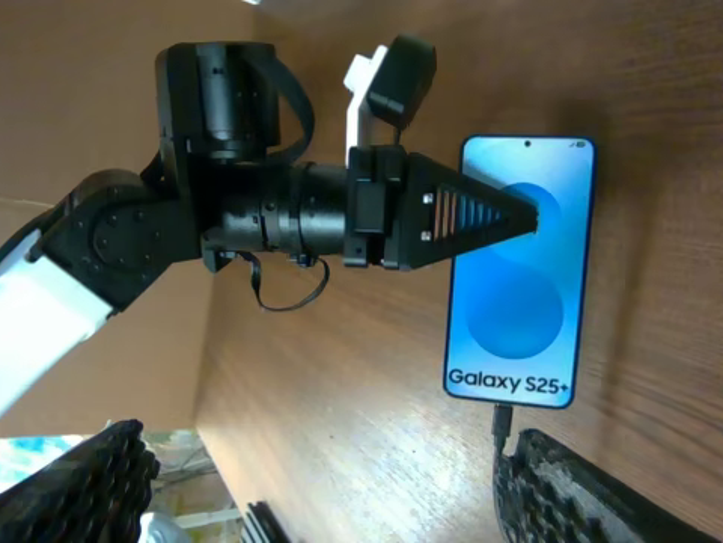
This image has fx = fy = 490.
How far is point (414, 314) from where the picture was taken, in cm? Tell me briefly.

It's about 43.8 cm away.

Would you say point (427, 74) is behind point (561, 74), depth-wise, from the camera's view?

no

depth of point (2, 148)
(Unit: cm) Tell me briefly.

Point (2, 148) sits about 68.8 cm away.

